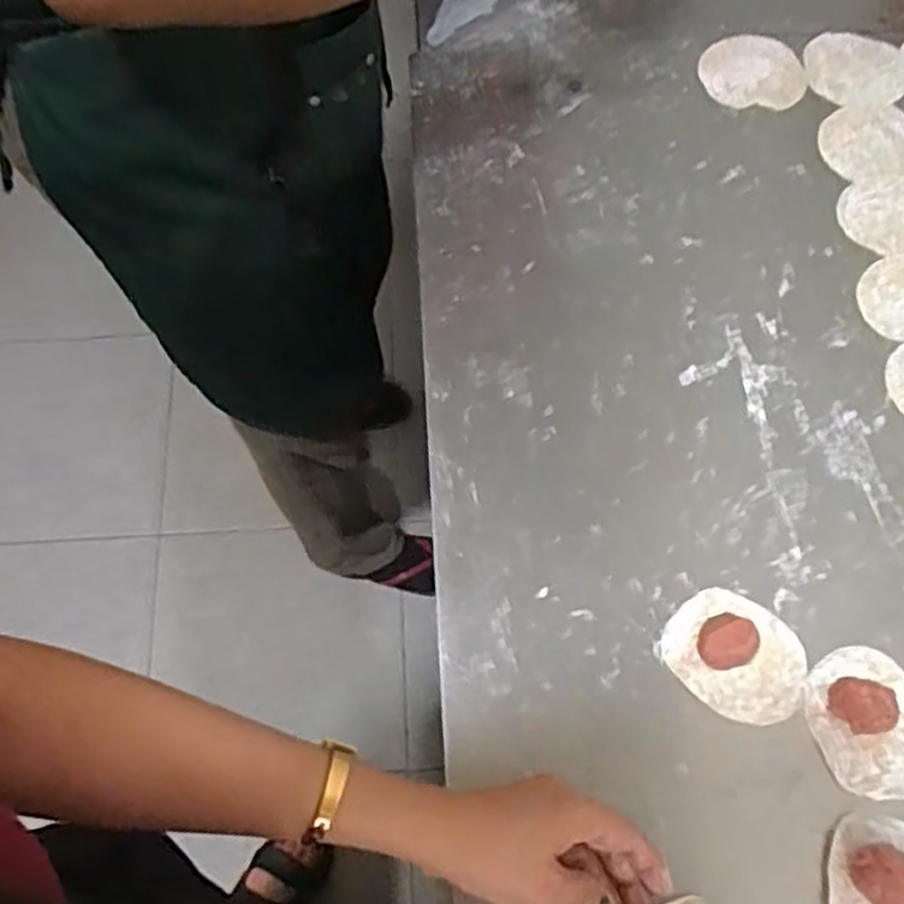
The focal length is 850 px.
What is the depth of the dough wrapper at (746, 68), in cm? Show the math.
Edges: (697, 74), (806, 74)
Actual span ~ 9.1 cm
Apparent span = 806 - 697 = 109 px
Depth = focal length * actual span / apparent span = 850 * 9.1 / 109 = 71.0 cm
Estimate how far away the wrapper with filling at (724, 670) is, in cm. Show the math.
Edges: (674, 613), (799, 707)
Actual span ~ 9.5 cm
Apparent span = sqrt((799 - 674)**2 + (707 - 613)**2) = 156 px
Depth = focal length * actual span / apparent span = 850 * 9.5 / 156 = 51.8 cm
